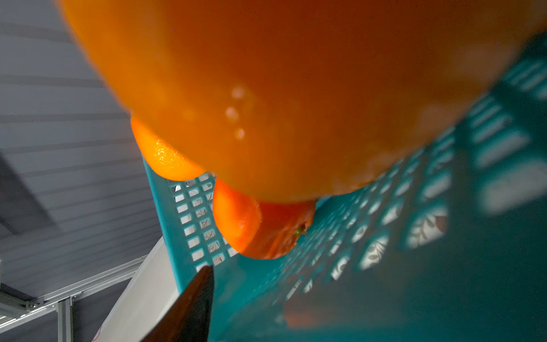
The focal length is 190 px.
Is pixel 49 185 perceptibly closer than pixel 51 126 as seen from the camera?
No

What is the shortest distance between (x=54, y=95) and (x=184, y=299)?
1.127 feet

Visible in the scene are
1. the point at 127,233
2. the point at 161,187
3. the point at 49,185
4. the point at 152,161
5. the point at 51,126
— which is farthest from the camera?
the point at 127,233

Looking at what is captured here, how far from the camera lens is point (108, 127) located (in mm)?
327

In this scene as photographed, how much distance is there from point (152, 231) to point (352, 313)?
78.7 cm

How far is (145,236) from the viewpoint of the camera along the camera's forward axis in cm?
69.7

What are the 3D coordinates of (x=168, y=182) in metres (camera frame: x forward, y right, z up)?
(0.181, -0.091, -0.013)

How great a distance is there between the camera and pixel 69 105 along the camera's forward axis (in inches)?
10.83

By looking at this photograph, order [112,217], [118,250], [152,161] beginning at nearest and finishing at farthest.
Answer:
[152,161], [112,217], [118,250]

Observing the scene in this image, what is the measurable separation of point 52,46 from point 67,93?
5.9 centimetres

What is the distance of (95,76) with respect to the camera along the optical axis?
265mm

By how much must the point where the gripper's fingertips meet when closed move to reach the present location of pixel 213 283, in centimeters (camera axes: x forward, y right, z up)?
(0.2, -2.7, -0.4)

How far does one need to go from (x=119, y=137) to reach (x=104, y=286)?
2.317 feet

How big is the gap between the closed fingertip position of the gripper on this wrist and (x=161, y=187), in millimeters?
130

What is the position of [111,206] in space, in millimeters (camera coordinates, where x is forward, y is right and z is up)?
(488, -390, -92)

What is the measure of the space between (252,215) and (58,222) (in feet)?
1.899

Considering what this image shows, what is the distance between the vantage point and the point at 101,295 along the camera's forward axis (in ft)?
2.371

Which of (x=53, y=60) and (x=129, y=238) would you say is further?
(x=129, y=238)

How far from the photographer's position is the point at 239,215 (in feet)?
0.367

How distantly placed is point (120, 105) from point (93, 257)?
58.7 cm

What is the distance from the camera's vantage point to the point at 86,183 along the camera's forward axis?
394 millimetres

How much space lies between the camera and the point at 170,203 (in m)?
0.172

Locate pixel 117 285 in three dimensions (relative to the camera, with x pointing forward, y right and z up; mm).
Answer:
(757, -584, -432)

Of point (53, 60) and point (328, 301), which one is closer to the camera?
point (328, 301)

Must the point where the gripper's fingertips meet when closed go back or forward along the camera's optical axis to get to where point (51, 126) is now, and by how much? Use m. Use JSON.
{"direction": "forward", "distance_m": 0.190}

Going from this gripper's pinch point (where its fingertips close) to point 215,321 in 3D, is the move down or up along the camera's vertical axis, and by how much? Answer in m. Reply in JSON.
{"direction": "down", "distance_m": 0.051}

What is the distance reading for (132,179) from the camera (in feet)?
1.472
